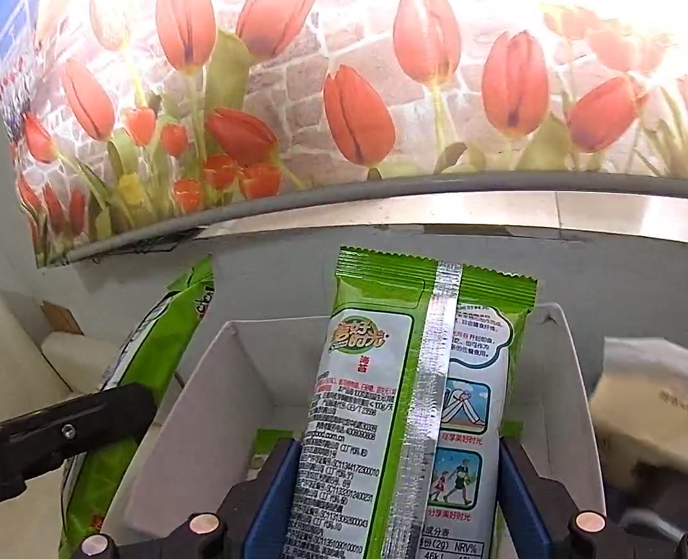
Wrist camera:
[INFO] the point at 620,365 depth estimate: 200 mm
[INFO] the point at 372,225 camera depth: 433 mm
[INFO] additional distance the point at 592,67 beyond the point at 407,470: 157 mm
[INFO] depth of the point at 470,433: 99 mm
[INFO] sensor-to-point at 412,240 distance: 420 mm
[INFO] distance from camera to the point at 404,31: 288 mm
